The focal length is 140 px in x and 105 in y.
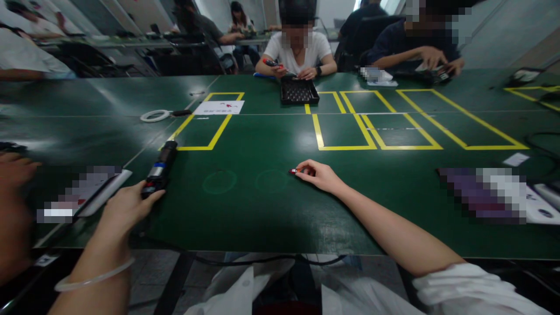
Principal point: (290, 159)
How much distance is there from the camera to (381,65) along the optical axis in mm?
875

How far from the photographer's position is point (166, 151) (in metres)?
0.438

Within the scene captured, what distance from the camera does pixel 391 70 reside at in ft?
2.901

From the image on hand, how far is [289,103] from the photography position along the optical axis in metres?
0.688

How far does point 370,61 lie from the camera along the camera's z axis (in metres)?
0.881

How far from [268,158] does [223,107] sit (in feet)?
1.588

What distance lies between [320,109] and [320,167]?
0.471m

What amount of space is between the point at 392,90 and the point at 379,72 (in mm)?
208

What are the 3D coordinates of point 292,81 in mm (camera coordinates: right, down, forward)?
(13, -663, 888)

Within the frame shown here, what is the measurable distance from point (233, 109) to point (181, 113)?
24.6cm

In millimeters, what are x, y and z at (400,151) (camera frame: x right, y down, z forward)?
(349, -31, 441)

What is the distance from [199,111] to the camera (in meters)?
0.660

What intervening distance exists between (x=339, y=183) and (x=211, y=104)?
2.584ft

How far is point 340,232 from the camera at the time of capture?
285mm

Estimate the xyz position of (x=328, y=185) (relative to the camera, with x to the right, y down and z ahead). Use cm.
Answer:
(8.3, 7.7, 30.8)

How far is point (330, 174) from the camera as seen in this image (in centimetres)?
31.1

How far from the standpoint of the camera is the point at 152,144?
0.517 m
